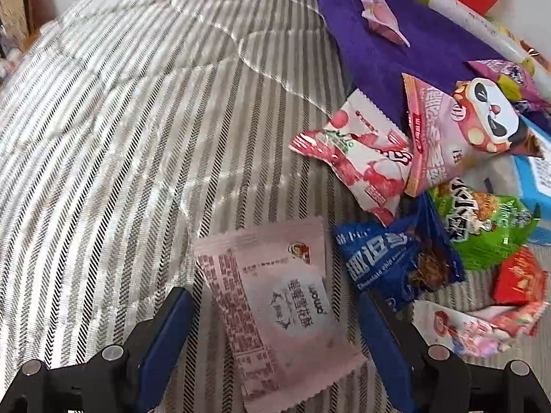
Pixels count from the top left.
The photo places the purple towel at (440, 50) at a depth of 28.9 cm.
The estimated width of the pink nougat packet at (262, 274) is 4.3 cm.
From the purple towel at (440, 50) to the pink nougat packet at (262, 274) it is 34.9 cm.
